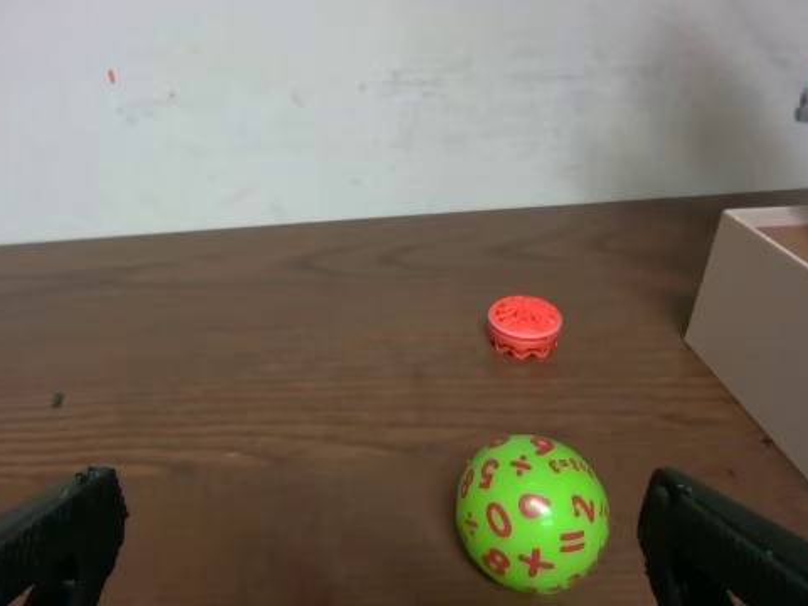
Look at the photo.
How much is the width of the orange disc? (Unit: inches) Reply in plain English. Answer: About 2.0 inches.
From the camera, how far is the orange disc? (Unit: inches) Reply in plain English. Answer: The orange disc sits about 15.4 inches away.
